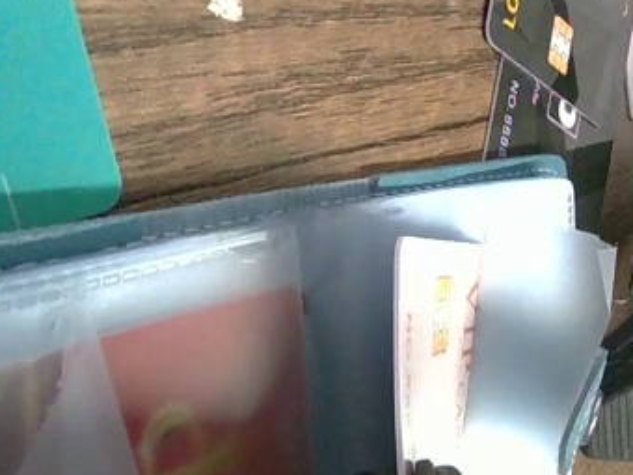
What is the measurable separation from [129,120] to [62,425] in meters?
0.034

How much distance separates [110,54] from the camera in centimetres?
8.4

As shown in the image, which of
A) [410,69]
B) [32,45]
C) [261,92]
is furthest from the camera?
[410,69]

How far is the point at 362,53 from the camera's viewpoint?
0.367ft

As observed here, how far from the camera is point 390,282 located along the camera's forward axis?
11.4 cm

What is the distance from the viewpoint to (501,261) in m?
0.126

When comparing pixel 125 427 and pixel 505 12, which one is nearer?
pixel 125 427

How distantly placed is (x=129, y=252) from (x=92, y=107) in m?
0.016

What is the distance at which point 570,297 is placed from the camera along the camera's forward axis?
0.126 m

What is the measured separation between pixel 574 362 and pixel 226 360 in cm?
6.3

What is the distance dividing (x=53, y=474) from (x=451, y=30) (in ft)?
0.305

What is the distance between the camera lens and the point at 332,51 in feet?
0.352

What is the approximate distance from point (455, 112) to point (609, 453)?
8.3cm

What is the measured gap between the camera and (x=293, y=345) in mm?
102

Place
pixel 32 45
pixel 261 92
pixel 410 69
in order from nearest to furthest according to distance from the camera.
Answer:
pixel 32 45
pixel 261 92
pixel 410 69

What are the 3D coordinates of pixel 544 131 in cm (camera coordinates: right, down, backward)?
(4.9, -2.3, -15.2)

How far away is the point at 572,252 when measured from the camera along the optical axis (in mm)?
129

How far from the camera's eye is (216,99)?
0.308 feet

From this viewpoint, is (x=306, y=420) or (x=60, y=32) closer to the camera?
(x=60, y=32)

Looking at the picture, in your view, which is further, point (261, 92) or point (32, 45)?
point (261, 92)

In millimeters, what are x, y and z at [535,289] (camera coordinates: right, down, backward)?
(39, 9, -126)

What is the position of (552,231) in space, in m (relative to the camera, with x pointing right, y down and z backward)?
(0.044, -0.001, -0.131)
